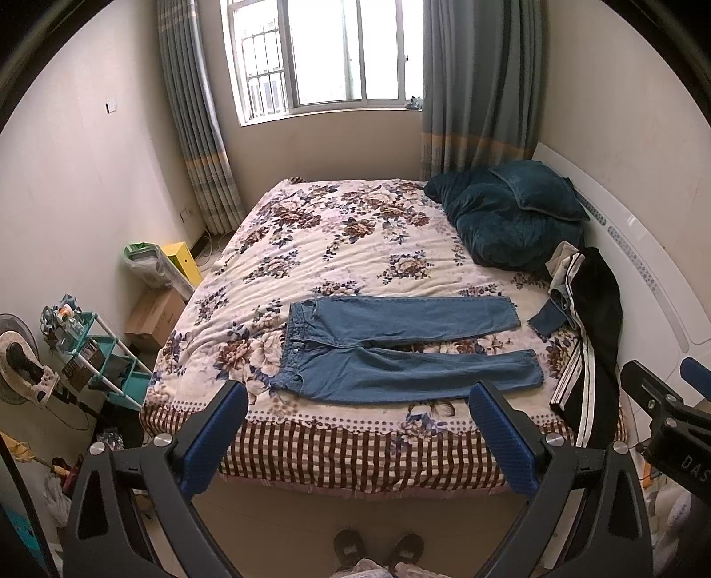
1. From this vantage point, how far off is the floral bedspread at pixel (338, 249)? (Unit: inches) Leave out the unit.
47.3
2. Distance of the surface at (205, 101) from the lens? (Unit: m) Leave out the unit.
1.351
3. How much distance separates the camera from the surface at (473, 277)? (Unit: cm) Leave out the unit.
104.7
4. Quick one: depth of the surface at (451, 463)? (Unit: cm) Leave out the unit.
57.3
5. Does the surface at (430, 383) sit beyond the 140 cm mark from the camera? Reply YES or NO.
NO.
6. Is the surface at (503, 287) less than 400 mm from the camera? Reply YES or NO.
NO.
